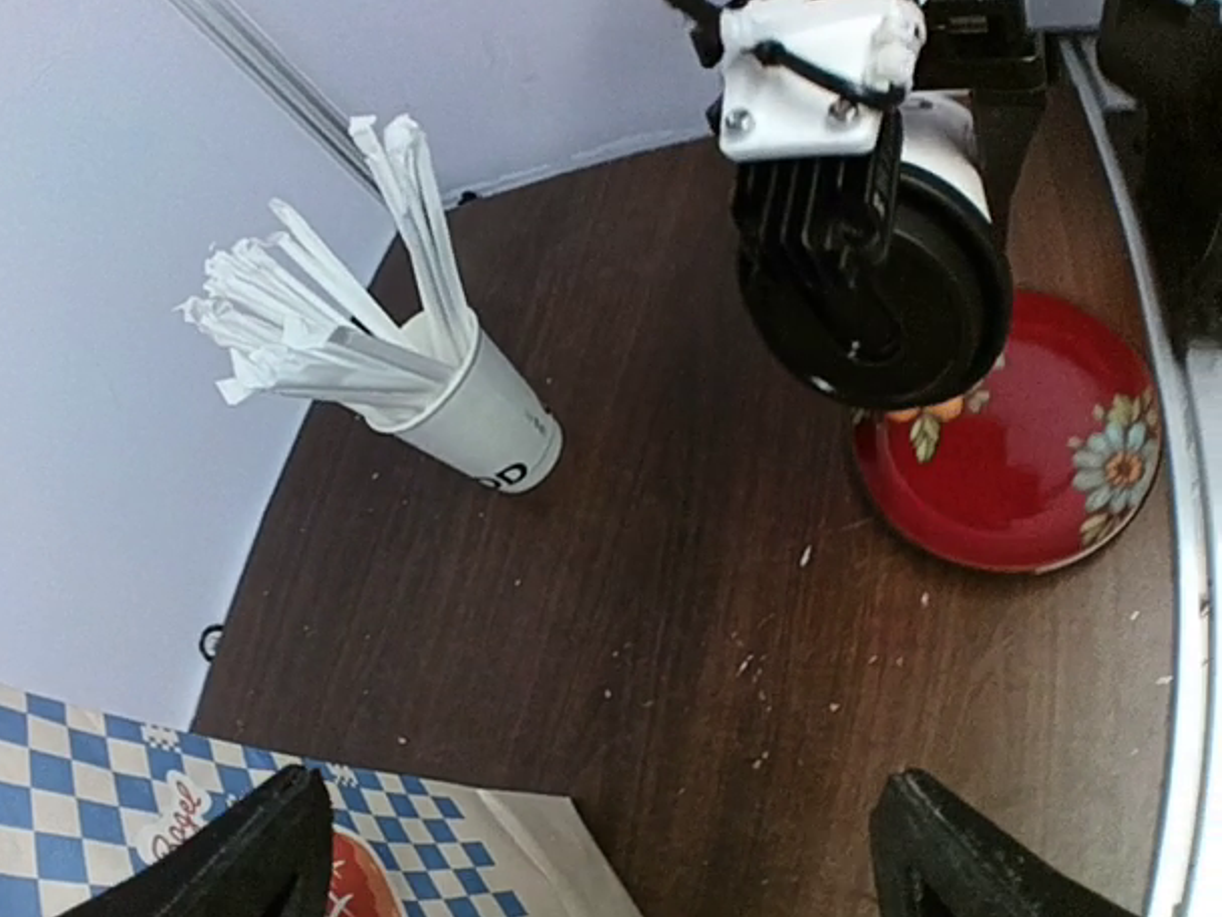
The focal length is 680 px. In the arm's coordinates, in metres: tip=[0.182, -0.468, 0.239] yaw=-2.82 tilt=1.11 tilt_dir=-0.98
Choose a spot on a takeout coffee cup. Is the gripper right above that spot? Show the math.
Takeout coffee cup: pixel (919, 306)
Going straight down, the gripper lands at: (841, 846)
Gap right in the image ≈ 0.073 m
Gap up in the image ≈ 0.117 m
Image right, in the arm's axes = (cos(yaw), sin(yaw)) = (cos(-2.82), sin(-2.82)) = (-0.949, -0.316)
Image up, in the arm's axes = (-sin(yaw), cos(yaw)) = (0.316, -0.949)
Move = gap right × image right + gap up × image up = 0.073 × (-0.949, -0.316) + 0.117 × (0.316, -0.949) = (-0.032, -0.134) m
New position = tip + move = (0.182, -0.468) + (-0.032, -0.134) = (0.150, -0.602) m
Distance to move = √((-0.032)² + (-0.134)²) = 0.138 m
Lined up (within 0.02 m)? 0.138 ≥ 0.02, so no
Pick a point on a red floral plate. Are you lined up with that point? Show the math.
Red floral plate: pixel (1032, 469)
Going straight down, the gripper lands at: (841, 846)
Gap right in the image ≈ 0.122 m
Gap up in the image ≈ 0.147 m
Image right, in the arm's axes = (cos(yaw), sin(yaw)) = (cos(-2.82), sin(-2.82)) = (-0.949, -0.316)
Image up, in the arm's axes = (-sin(yaw), cos(yaw)) = (0.316, -0.949)
Move = gap right × image right + gap up × image up = 0.122 × (-0.949, -0.316) + 0.147 × (0.316, -0.949) = (-0.069, -0.178) m
New position = tip + move = (0.182, -0.468) + (-0.069, -0.178) = (0.113, -0.646) m
Distance to move = √((-0.069)² + (-0.178)²) = 0.191 m
Lined up (within 0.02 m)? 0.191 ≥ 0.02, so no
